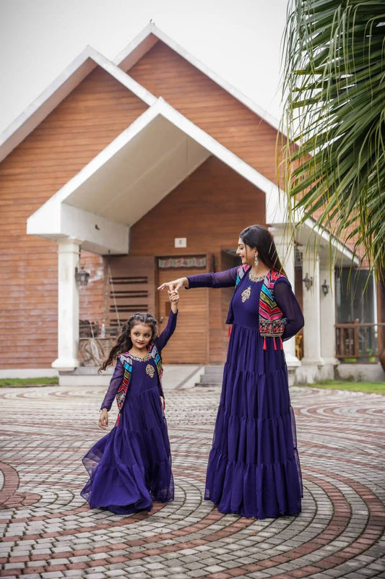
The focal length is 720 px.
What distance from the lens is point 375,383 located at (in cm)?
1703

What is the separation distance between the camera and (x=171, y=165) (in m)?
16.8

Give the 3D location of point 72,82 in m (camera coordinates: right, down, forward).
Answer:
(-2.63, -4.53, 15.86)

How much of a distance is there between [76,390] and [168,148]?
5723 mm

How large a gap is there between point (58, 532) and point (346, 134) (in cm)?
294

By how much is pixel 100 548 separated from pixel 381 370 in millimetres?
15591

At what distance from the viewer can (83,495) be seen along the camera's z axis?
4.78 meters

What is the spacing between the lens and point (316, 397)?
484 inches

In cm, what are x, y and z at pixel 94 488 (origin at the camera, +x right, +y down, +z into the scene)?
(-63, 127, 463)

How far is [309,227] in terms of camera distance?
13570 mm

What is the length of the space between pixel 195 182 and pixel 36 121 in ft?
13.4

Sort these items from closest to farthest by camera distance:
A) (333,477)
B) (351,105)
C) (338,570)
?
1. (338,570)
2. (351,105)
3. (333,477)

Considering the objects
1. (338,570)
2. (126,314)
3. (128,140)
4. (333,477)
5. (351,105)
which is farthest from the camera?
(126,314)

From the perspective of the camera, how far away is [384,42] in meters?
4.29

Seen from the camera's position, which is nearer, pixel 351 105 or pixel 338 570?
pixel 338 570

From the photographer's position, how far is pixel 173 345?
17.8m

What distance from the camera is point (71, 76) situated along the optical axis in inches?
617

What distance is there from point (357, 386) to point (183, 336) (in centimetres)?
444

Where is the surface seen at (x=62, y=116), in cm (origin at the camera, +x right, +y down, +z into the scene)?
(-285, -379, 1584)

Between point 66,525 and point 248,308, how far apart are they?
5.69 ft

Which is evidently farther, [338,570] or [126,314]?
[126,314]

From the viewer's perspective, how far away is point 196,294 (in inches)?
698

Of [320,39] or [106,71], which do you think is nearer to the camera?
[320,39]
